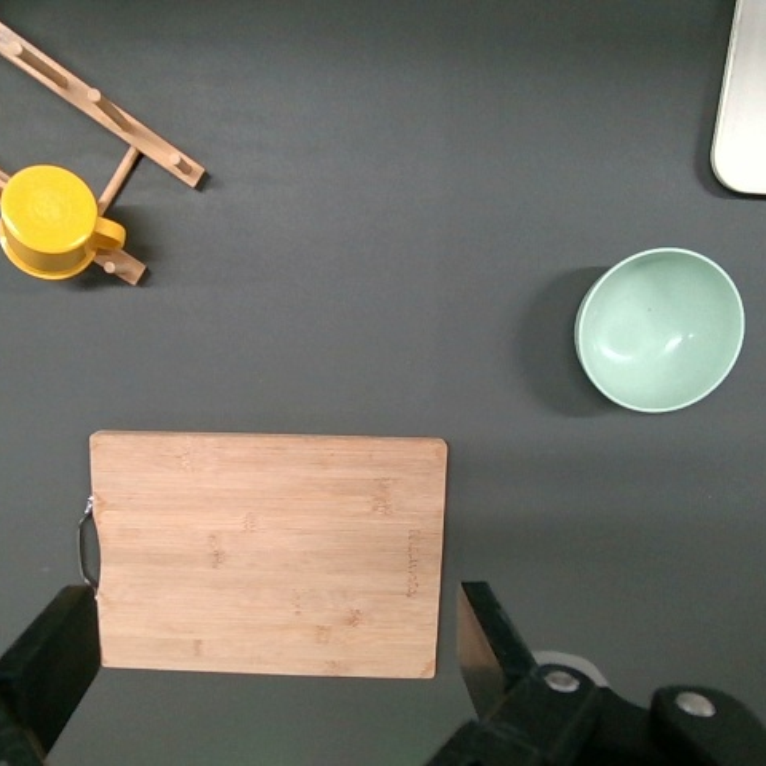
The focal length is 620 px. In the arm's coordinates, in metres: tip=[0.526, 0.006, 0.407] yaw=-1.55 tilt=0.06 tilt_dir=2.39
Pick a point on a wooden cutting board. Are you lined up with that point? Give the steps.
Wooden cutting board: pixel (262, 554)
Going straight down, the gripper lands at: (327, 397)
Offset right in the image ≈ -0.065 m
Offset up in the image ≈ -0.150 m
Image right, in the arm's axes = (cos(yaw), sin(yaw)) = (cos(-1.55), sin(-1.55)) = (0.021, -1.000)
Image up, in the arm's axes = (-sin(yaw), cos(yaw)) = (1.000, 0.021)
Move = offset right · image right + offset up · image up = -0.065 · (0.021, -1.000) + (-0.150) · (1.000, 0.021) = (-0.151, 0.062) m
Goal = tip + move = (0.526, 0.006) + (-0.151, 0.062) = (0.375, 0.068) m
Length of the move = √((-0.151)² + 0.062²) = 0.163 m
Lined up (within 0.02 m)? 0.163 ≥ 0.02, so no
